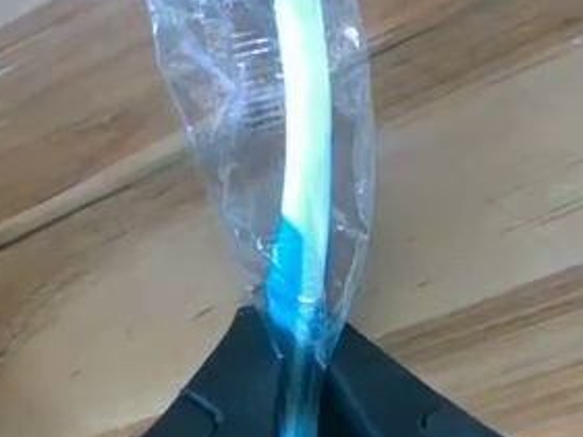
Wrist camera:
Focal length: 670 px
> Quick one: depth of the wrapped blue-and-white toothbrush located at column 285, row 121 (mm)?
91
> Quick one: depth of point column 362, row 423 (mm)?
68
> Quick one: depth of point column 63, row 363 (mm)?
110
